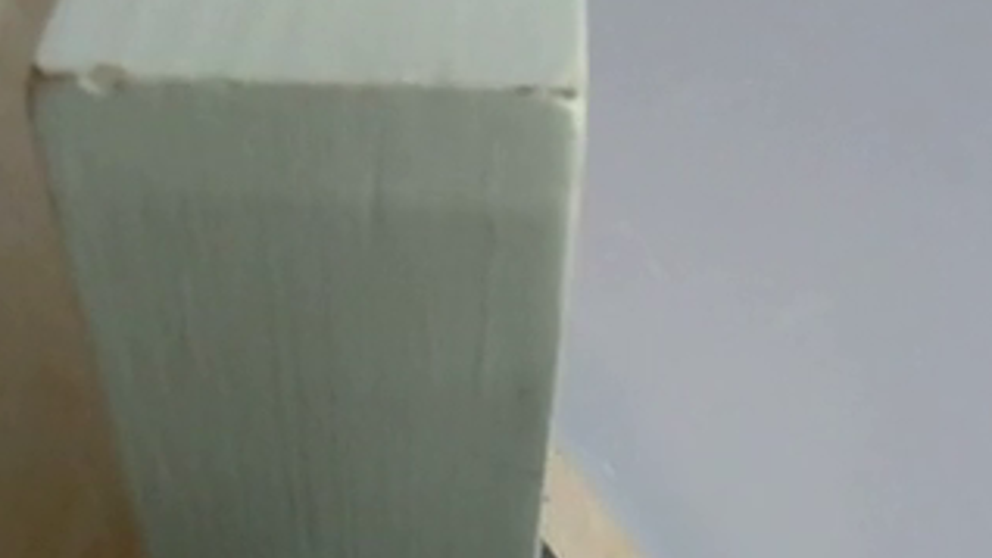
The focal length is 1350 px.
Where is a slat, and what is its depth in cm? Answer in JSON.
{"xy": [313, 48], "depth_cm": 5.5}
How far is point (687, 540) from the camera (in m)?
0.820
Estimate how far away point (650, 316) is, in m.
0.692
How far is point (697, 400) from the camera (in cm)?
73.2
